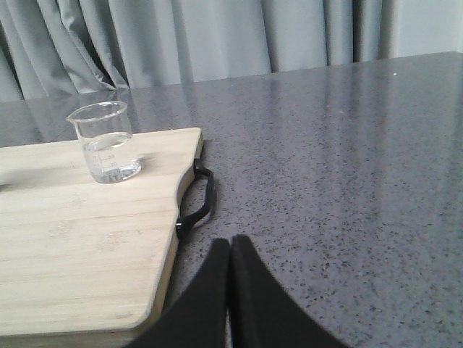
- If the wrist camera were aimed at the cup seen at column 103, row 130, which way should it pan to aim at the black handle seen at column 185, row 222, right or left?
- Right
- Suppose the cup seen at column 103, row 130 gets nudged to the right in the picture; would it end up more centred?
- Yes
